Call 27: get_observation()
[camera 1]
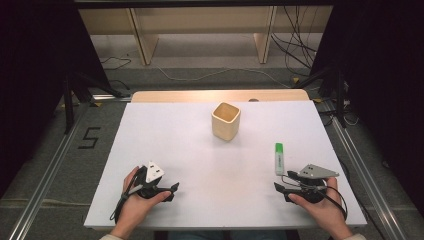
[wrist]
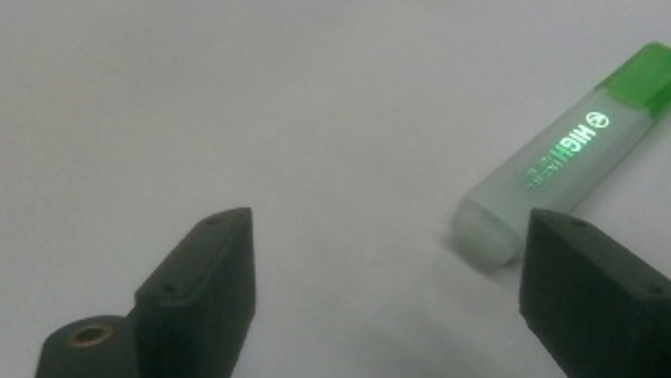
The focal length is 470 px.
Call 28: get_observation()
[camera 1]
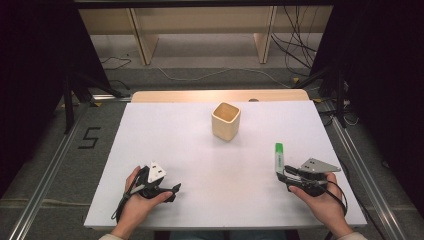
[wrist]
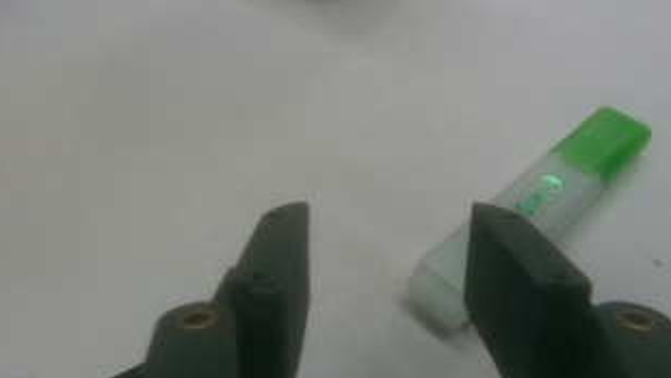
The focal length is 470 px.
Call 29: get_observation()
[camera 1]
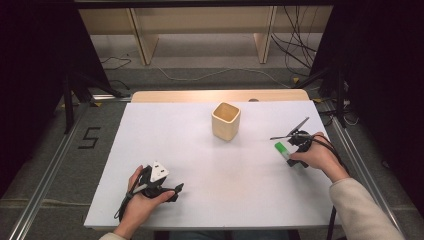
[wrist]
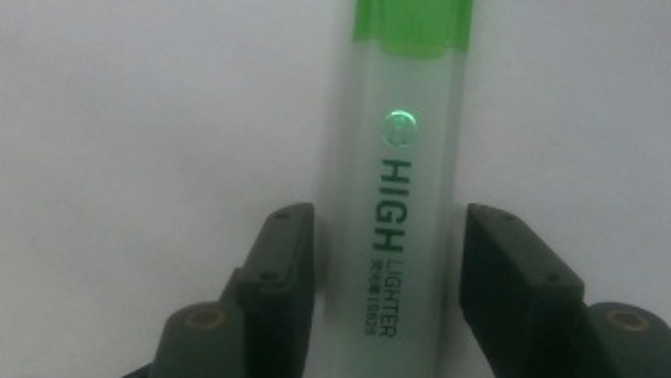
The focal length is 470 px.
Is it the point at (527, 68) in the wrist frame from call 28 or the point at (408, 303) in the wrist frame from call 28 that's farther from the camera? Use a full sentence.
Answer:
Depth comparison of the point at (527, 68) in the wrist frame from call 28 and the point at (408, 303) in the wrist frame from call 28: the farther is the point at (527, 68) in the wrist frame from call 28.
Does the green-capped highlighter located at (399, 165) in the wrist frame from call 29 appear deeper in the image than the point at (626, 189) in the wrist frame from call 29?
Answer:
no
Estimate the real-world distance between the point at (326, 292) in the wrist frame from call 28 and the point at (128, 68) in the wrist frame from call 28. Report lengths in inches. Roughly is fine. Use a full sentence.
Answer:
The distance from the point at (326, 292) in the wrist frame from call 28 to the point at (128, 68) in the wrist frame from call 28 is 7 in.
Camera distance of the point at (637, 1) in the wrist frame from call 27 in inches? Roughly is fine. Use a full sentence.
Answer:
The range from the camera to the point at (637, 1) in the wrist frame from call 27 is 9 in.
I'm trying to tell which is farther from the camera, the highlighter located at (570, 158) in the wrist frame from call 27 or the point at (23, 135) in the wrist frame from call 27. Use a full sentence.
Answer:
Out of the highlighter located at (570, 158) in the wrist frame from call 27 and the point at (23, 135) in the wrist frame from call 27, the one further from the camera is the point at (23, 135) in the wrist frame from call 27.
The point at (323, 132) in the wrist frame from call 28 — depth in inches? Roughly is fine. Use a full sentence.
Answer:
The point at (323, 132) in the wrist frame from call 28 sits 8 in from the camera.
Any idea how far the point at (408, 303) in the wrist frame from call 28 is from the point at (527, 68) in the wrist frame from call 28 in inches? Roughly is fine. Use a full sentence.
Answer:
The straight-line distance between the point at (408, 303) in the wrist frame from call 28 and the point at (527, 68) in the wrist frame from call 28 is 6 in.
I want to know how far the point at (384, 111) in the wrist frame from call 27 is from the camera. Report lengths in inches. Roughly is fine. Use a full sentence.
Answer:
Seen from the camera, the point at (384, 111) in the wrist frame from call 27 lies at a depth of 7 in.
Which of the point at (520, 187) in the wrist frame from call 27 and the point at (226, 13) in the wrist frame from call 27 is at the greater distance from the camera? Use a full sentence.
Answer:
Seen from the camera, of the point at (520, 187) in the wrist frame from call 27 and the point at (226, 13) in the wrist frame from call 27 the further one is the point at (226, 13) in the wrist frame from call 27.
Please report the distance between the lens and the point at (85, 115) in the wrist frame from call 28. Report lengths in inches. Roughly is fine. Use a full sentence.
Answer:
The camera sees the point at (85, 115) in the wrist frame from call 28 at a depth of 9 in.
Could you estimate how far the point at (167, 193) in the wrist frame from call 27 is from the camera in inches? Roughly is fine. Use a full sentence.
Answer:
Along the camera's viewing axis, the point at (167, 193) in the wrist frame from call 27 is 7 in out.
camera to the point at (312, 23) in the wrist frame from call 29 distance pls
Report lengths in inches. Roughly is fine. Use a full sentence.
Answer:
The depth of the point at (312, 23) in the wrist frame from call 29 is 4 in.
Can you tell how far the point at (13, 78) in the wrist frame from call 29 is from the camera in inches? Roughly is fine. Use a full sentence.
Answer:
The point at (13, 78) in the wrist frame from call 29 is at a depth of 5 in.
